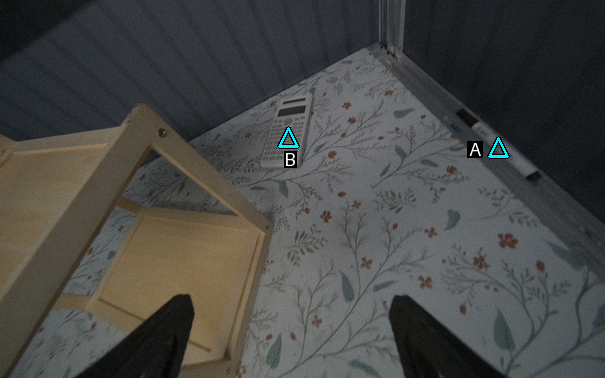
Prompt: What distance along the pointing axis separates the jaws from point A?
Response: About 9.0 inches.

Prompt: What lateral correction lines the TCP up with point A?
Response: Right: 11.3 inches.

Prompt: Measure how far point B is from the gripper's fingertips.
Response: About 13.1 inches.

